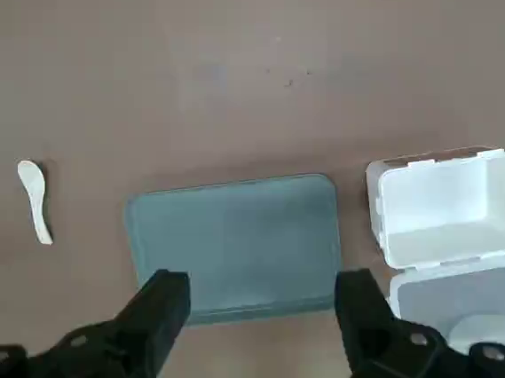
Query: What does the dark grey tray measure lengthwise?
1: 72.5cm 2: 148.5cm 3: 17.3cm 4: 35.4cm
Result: 4
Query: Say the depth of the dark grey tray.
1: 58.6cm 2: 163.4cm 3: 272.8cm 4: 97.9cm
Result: 1
